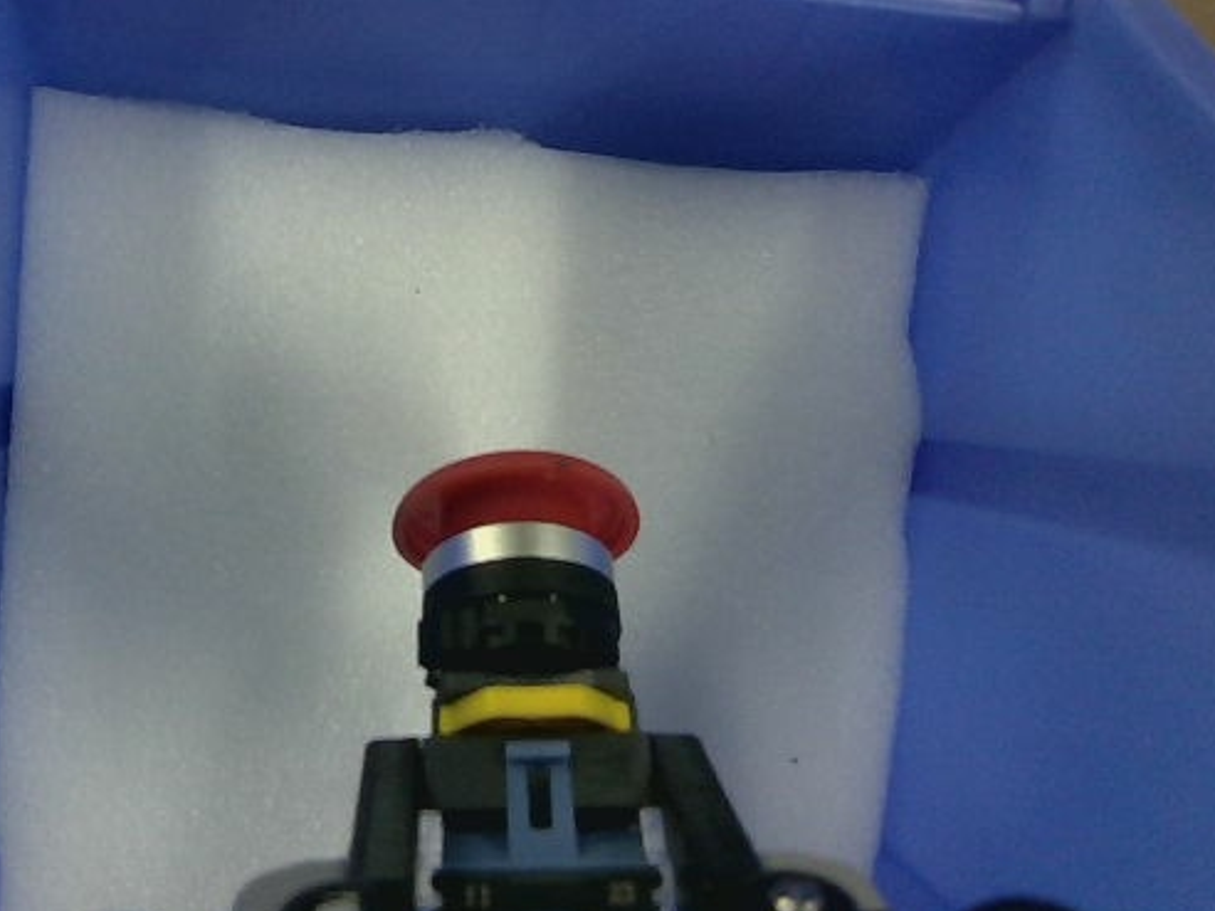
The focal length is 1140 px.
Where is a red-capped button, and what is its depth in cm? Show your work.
Pixel: (509, 485)
Opposite edges: (397, 512), (634, 500)
Size in pixels = √((634 − 397)² + (512 − 500)²) = 237 px
Physical size ≈ 3.5 cm
Distance from the camera = focal length × physical size / size in pixels = 1140 × 3.5 / 237 = 16.8 cm
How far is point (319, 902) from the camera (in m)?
0.113
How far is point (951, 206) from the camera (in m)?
0.229
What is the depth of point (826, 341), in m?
0.234
